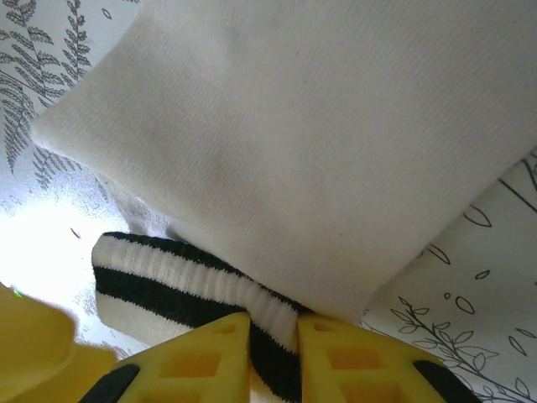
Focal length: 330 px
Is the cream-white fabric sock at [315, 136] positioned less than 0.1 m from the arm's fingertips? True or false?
true
